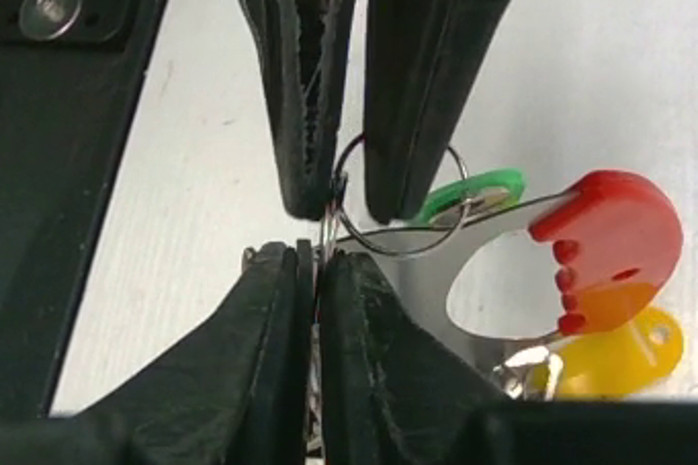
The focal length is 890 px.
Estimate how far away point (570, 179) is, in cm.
30.0
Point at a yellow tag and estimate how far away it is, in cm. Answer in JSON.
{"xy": [621, 361], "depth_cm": 26.1}
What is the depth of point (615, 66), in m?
0.311
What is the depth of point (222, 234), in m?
0.330
